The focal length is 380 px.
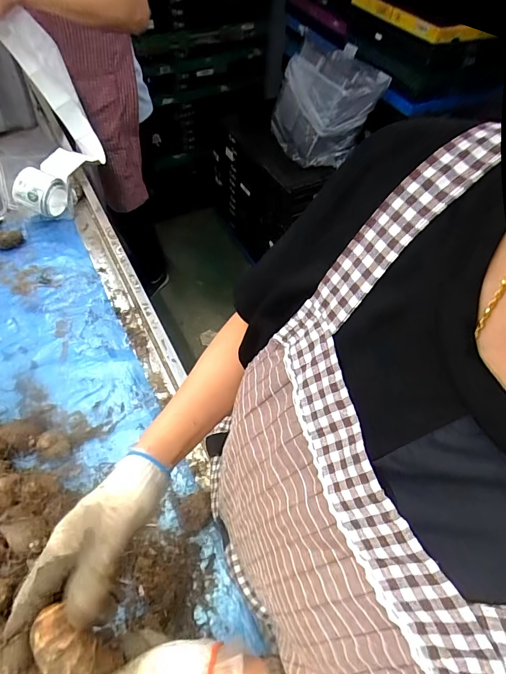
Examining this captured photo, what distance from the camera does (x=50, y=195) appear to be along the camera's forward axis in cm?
78.6

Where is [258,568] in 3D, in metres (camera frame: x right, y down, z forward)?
(0.004, 0.194, 0.320)

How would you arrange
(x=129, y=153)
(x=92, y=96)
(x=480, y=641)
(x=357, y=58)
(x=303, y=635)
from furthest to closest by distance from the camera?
(x=357, y=58), (x=129, y=153), (x=92, y=96), (x=303, y=635), (x=480, y=641)

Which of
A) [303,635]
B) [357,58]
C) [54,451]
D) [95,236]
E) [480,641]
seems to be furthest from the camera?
[357,58]

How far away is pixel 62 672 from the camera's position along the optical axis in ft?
0.879

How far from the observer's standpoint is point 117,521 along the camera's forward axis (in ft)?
1.028

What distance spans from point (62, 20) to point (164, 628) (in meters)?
1.059

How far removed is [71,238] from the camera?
2.648 feet

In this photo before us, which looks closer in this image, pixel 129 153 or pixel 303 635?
pixel 303 635

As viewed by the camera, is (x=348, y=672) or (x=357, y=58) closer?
(x=348, y=672)

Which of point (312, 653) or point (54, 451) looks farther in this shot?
point (54, 451)

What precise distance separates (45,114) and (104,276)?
532mm

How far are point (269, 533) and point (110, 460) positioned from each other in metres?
0.358

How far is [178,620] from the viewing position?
1.524 feet

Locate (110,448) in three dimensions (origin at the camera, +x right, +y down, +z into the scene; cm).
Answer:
(-21.5, 16.8, 57.7)

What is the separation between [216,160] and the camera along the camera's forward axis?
4.729 feet

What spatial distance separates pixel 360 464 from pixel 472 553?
0.065m

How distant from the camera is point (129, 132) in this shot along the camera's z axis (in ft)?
3.374

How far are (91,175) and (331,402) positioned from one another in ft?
3.429

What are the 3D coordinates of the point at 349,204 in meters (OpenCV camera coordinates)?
(0.063, -0.086, 0.249)

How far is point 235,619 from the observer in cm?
47.4

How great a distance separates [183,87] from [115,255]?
2.861 feet

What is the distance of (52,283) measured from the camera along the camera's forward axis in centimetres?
74.6
